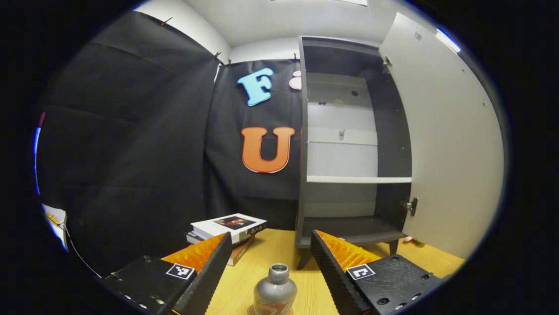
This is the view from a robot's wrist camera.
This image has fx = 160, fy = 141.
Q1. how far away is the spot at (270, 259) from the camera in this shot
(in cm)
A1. About 44 cm

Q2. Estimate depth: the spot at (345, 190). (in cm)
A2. About 57 cm

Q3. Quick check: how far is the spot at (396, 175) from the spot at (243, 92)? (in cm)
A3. About 100 cm

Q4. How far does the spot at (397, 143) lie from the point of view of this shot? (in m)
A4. About 0.44 m

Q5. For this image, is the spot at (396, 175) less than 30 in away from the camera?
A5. Yes

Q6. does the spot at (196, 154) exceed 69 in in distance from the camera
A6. No

